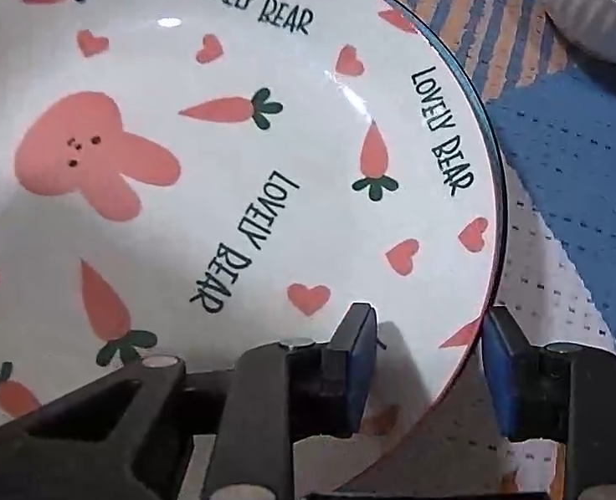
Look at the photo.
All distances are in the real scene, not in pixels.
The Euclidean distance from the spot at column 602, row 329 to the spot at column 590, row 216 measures 0.045 m.
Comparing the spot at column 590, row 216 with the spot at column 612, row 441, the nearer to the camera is the spot at column 612, row 441.
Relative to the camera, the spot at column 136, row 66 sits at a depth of 0.195 m.
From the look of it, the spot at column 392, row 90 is 0.196 m from the camera.
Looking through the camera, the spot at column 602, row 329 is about 0.205 m away.
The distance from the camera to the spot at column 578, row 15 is 0.210 m.
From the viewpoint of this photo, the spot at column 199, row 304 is 0.171 m away.
